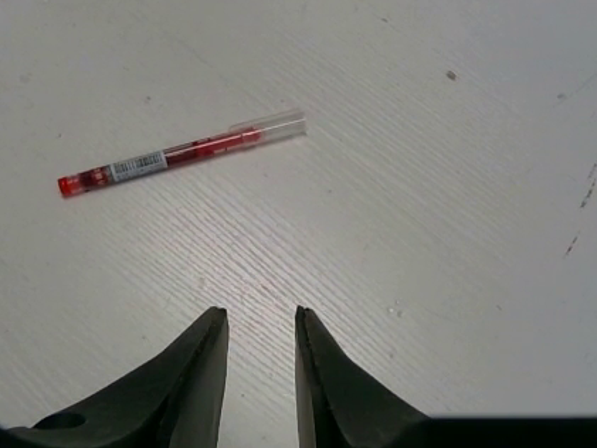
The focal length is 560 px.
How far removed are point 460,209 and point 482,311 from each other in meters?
0.061

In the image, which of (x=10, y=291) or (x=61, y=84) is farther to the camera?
(x=61, y=84)

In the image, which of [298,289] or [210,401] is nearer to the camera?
[210,401]

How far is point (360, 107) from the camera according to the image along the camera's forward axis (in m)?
0.341

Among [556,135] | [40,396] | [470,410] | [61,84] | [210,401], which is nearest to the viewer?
[210,401]

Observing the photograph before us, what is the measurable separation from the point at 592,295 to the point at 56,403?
298mm

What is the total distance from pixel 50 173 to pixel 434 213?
216 mm

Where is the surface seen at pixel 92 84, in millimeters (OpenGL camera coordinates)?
(-119, 80, -322)

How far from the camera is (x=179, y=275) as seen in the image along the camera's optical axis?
11.50 inches

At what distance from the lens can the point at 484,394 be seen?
11.54 inches

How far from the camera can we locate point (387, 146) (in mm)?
334

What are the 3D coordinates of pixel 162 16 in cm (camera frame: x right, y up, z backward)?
(-8.3, 12.6, -34.3)

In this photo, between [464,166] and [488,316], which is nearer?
[488,316]

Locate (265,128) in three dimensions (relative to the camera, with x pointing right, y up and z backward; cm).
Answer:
(-1.9, 5.5, -32.5)

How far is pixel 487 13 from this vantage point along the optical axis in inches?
14.87

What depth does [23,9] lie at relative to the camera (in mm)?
332

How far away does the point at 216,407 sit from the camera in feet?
0.443

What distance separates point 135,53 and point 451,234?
214 millimetres

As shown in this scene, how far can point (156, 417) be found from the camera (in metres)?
0.076

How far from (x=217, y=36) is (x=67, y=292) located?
0.579 feet

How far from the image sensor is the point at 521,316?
311 millimetres

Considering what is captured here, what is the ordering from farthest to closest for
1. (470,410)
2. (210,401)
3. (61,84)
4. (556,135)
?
(556,135), (61,84), (470,410), (210,401)

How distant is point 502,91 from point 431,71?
47 mm
